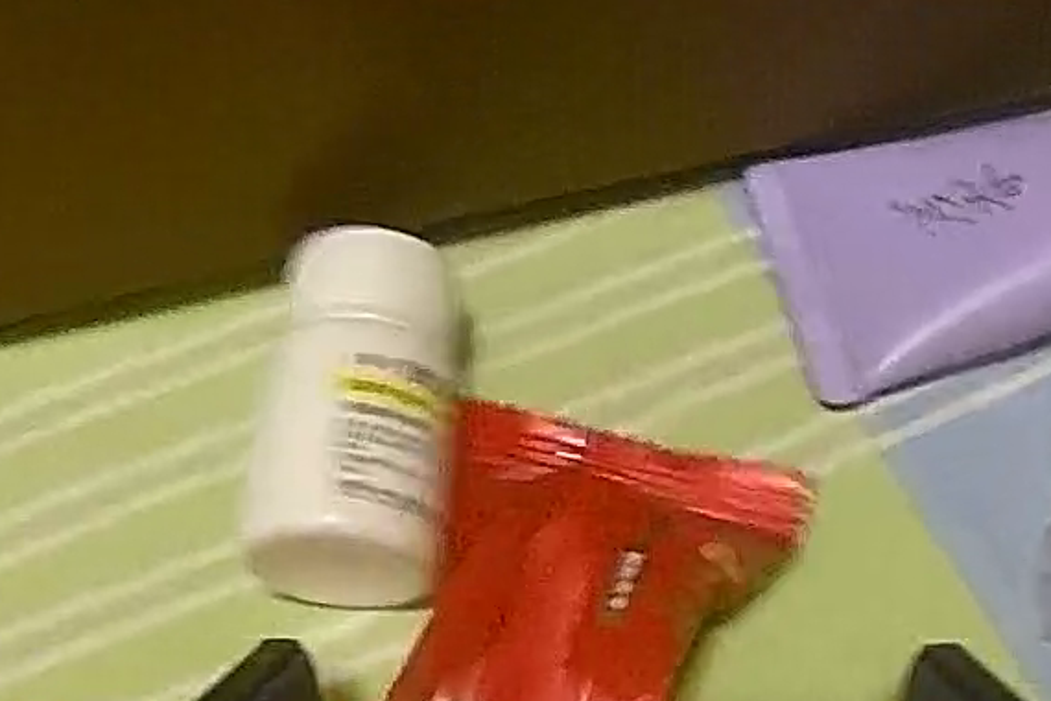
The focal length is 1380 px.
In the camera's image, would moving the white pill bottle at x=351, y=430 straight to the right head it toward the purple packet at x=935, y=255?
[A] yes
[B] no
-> A
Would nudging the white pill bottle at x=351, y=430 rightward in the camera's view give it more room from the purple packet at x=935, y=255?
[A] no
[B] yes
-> A
